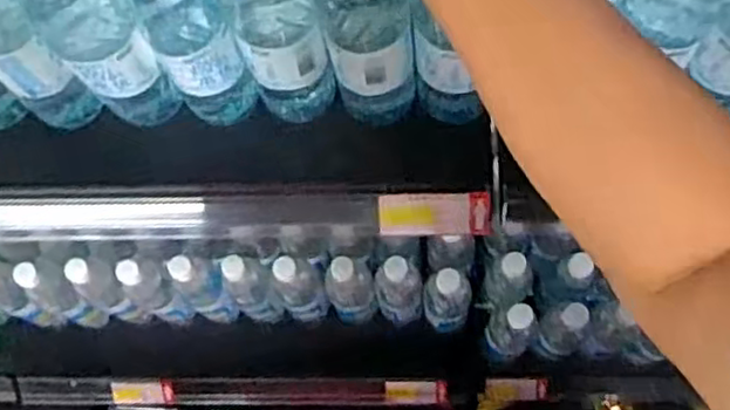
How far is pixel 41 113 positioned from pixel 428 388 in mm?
652

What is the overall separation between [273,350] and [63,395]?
0.345 m

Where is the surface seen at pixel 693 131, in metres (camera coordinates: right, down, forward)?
(0.127, -0.028, 0.299)

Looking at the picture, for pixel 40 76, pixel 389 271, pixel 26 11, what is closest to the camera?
pixel 26 11

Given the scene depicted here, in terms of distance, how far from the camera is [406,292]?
40.47 inches

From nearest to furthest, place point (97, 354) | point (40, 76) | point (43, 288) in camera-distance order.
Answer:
point (40, 76), point (43, 288), point (97, 354)

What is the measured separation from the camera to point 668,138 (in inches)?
11.62

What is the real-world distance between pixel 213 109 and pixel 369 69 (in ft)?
0.544

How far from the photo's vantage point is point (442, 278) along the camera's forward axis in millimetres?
965

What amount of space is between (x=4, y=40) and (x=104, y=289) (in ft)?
1.854

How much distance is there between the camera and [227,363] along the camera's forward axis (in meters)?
1.403

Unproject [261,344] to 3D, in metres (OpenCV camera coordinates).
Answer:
(-0.181, 0.247, 1.385)

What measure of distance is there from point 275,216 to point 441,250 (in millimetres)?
215

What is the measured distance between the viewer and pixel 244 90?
66.6 cm

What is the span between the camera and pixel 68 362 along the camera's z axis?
4.566 ft

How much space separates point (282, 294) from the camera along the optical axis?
1077 millimetres

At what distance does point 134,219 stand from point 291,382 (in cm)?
54.2

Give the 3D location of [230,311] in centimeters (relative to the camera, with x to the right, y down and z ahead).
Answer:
(-18.6, 14.7, 109.2)

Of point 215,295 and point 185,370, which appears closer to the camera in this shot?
point 215,295

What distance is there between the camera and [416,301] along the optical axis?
3.609 ft

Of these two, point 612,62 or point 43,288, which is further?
point 43,288

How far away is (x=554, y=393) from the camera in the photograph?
3.563 ft
